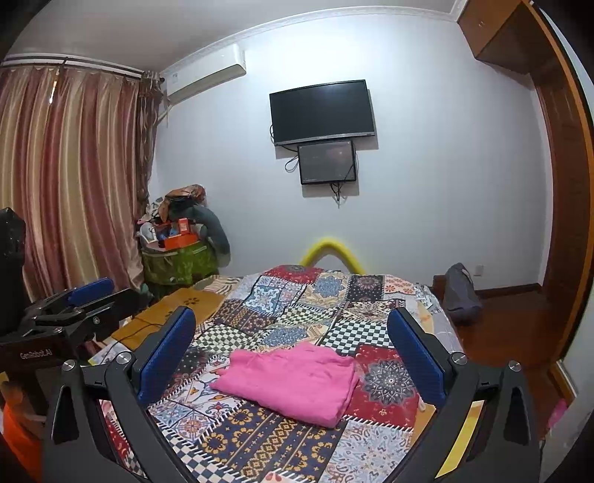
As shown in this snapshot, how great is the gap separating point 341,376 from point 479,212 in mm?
1688

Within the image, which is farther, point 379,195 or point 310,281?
point 379,195

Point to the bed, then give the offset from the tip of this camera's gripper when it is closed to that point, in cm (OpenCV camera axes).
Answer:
[260,442], offset (-4.6, 25.7, 12.0)

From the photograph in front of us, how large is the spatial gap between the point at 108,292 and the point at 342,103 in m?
1.660

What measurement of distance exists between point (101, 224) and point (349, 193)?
1945mm

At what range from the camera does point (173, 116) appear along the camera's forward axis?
1.838 meters

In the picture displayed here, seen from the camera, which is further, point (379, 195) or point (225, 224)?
point (225, 224)

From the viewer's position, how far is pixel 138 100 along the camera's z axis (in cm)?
158.2

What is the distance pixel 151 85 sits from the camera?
5.252ft

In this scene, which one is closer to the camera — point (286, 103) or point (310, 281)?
point (310, 281)

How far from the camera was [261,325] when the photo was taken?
2.588 feet

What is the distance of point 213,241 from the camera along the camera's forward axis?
1875 mm

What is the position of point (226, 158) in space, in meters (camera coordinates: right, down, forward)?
(-0.535, -0.742, 1.787)

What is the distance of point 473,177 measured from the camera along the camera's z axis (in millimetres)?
1246

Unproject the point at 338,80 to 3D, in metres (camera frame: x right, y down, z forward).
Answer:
(0.358, -1.236, 1.358)

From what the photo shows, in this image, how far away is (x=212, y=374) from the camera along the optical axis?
47.6 centimetres

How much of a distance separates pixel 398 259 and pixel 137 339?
5.493 feet

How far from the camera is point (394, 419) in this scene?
0.966 ft
